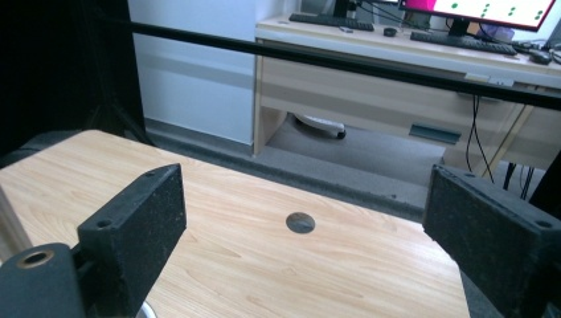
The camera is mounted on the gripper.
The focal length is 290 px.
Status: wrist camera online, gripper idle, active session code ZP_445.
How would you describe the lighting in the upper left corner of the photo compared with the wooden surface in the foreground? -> The upper left corner is very dark, whereas the wooden surface is brightly lit.
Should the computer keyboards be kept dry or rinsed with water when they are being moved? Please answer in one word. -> Dry.
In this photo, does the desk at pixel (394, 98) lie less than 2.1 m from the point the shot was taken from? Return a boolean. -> True
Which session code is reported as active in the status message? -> The active session code is ZP_445.
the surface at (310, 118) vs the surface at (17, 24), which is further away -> The surface at (310, 118)
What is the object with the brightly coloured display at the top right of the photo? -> It is a computer monitor.
